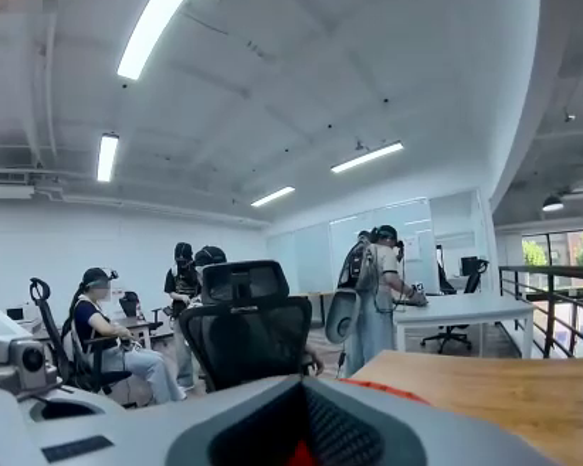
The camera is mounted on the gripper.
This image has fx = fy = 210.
Comparing how far the spot at (151, 370) and the spot at (353, 131) are from the camera, the nearer is the spot at (151, 370).
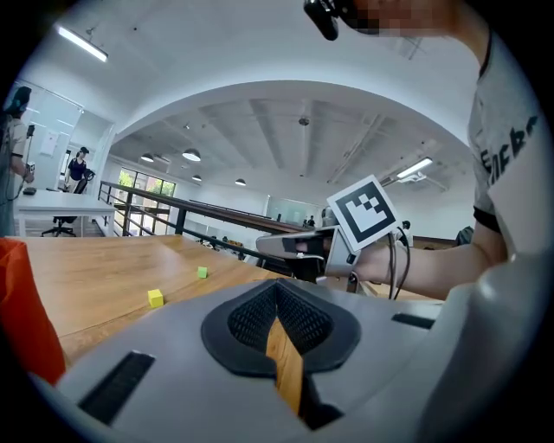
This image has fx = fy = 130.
Comparing how far the spot at (279, 182) and the green block located at (201, 272) are from the camera, the nearer is the green block located at (201, 272).
